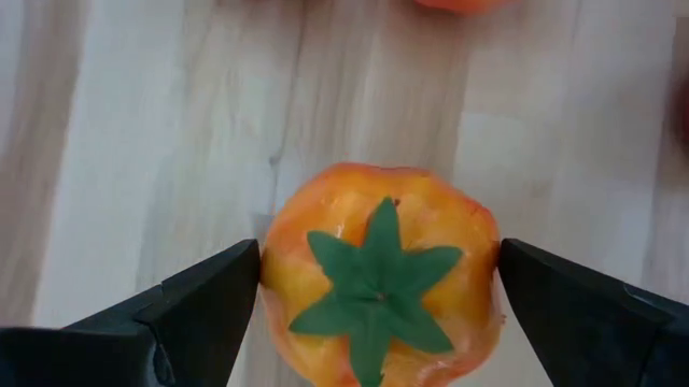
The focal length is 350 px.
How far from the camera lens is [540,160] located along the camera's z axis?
148 mm

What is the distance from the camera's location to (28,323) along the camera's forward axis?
150mm

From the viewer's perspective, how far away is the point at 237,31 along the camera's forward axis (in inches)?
6.03

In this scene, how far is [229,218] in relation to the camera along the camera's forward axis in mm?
150

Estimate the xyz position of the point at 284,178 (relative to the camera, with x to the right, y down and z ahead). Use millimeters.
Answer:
(-27, -8, 150)

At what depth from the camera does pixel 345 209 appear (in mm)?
97

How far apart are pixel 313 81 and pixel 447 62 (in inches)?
2.30

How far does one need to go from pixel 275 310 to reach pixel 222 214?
0.213 ft

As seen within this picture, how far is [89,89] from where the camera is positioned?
15.4 cm

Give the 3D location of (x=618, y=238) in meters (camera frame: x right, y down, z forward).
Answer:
(0.115, 0.018, 0.146)

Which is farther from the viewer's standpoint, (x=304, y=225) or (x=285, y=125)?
(x=285, y=125)

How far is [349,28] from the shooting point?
152 millimetres

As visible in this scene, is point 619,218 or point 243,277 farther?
point 619,218

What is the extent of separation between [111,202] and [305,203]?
103 mm

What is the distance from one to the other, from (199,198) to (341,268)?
0.09 metres

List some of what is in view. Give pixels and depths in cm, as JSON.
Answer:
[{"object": "green stem", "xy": [379, 225], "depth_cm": 9.3}]

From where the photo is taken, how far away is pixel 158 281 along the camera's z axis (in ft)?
0.49

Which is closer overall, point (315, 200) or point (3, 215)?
point (315, 200)
